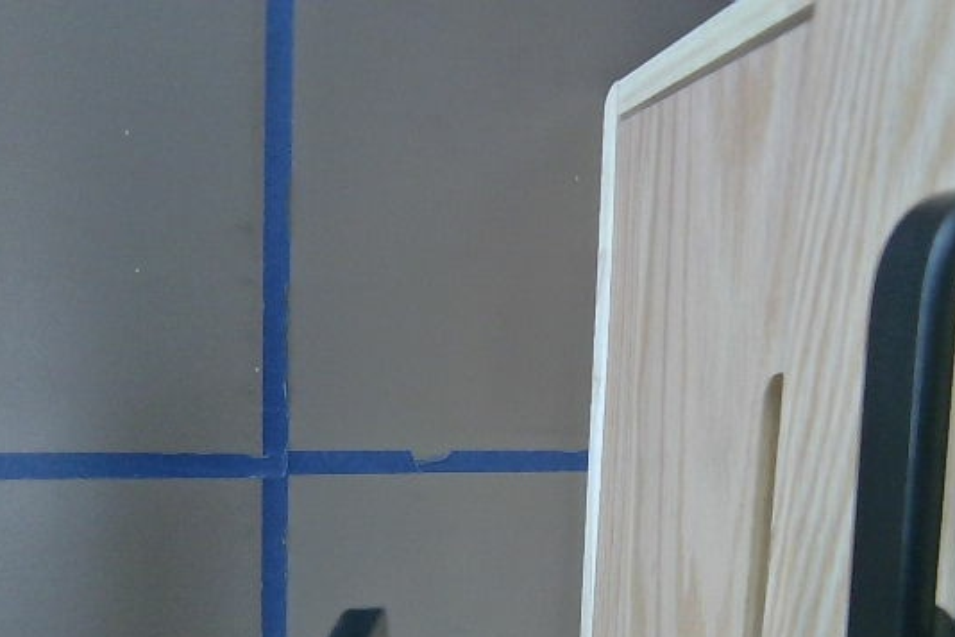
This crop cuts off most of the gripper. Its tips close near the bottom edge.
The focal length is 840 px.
In the wrist cam, what up/down offset separates the end effector's pointing axis from the long black bar handle?
0.072 m up

Which way to the long black bar handle from the tool tip, left or right?
right

